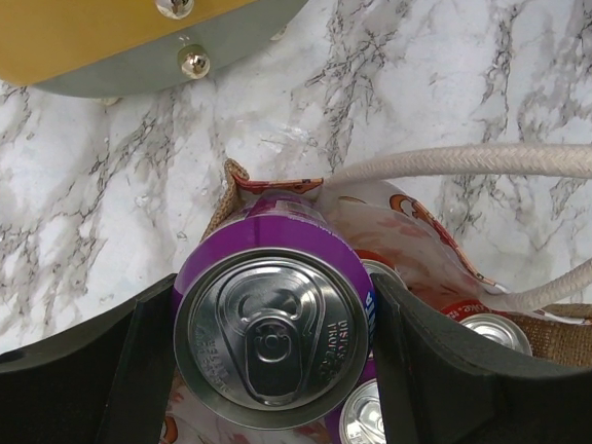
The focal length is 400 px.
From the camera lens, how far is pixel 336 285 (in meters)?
0.109

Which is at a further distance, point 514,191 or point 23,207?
point 514,191

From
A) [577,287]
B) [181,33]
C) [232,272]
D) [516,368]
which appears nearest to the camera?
[516,368]

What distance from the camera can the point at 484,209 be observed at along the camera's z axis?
353mm

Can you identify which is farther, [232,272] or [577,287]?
[577,287]

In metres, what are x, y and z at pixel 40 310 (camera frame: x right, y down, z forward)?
(-0.207, 0.072, 0.321)

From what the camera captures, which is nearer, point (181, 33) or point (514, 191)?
point (181, 33)

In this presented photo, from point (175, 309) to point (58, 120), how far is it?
29.3cm

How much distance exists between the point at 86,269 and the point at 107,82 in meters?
0.149

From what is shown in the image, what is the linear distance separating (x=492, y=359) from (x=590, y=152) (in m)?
0.076

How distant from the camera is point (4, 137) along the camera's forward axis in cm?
33.6

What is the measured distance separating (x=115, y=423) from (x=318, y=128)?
29.8cm

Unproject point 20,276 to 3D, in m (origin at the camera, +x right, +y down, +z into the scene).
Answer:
(-0.224, 0.045, 0.323)

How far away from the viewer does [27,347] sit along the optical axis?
81mm

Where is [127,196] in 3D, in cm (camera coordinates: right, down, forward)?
(-14.0, -2.1, 33.6)

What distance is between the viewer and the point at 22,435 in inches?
2.36

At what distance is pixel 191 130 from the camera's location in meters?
0.346

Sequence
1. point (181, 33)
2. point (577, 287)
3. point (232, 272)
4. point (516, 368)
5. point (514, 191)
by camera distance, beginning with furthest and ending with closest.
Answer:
point (514, 191)
point (181, 33)
point (577, 287)
point (232, 272)
point (516, 368)

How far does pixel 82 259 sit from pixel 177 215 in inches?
3.33

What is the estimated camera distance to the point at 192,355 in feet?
0.368

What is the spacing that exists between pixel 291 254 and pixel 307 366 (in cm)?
3.2

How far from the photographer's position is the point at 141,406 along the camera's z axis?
10.4cm

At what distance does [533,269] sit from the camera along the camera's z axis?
35.0cm
